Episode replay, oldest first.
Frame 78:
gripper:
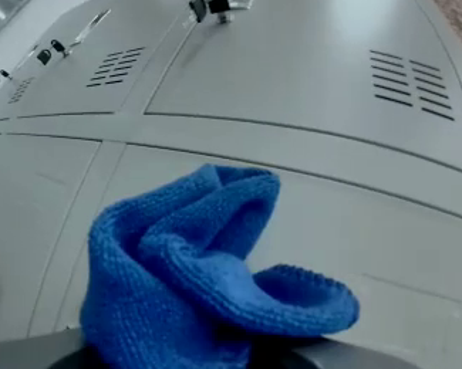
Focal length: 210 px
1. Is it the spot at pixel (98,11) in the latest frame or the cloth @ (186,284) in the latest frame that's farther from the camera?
the spot at pixel (98,11) in the latest frame
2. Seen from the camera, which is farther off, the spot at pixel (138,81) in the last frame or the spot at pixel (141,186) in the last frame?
the spot at pixel (138,81) in the last frame
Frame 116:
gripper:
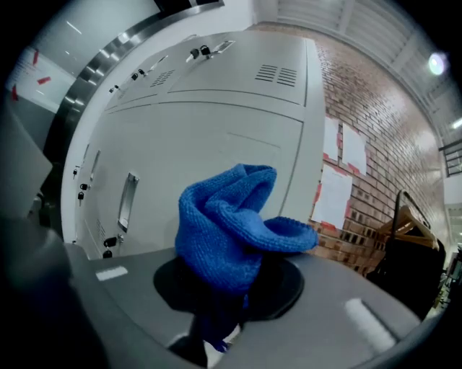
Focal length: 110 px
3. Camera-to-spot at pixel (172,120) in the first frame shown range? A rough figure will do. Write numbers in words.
sixteen centimetres
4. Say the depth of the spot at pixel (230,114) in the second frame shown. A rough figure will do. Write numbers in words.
thirteen centimetres
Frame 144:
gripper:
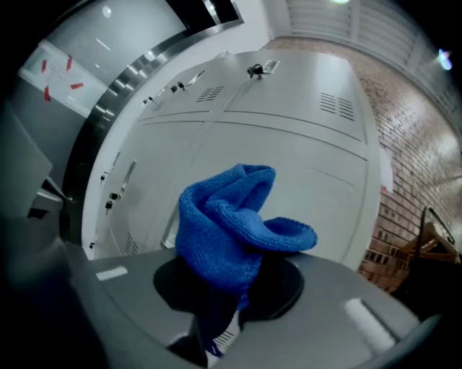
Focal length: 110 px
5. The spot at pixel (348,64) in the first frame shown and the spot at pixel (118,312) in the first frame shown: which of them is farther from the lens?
the spot at pixel (348,64) in the first frame shown
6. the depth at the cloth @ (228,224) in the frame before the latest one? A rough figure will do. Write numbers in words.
six centimetres
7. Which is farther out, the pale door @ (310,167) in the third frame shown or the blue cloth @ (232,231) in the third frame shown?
the pale door
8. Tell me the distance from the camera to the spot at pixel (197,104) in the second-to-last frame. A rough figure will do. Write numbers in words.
fifteen centimetres
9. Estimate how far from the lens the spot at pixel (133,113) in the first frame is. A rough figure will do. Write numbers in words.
seventeen centimetres
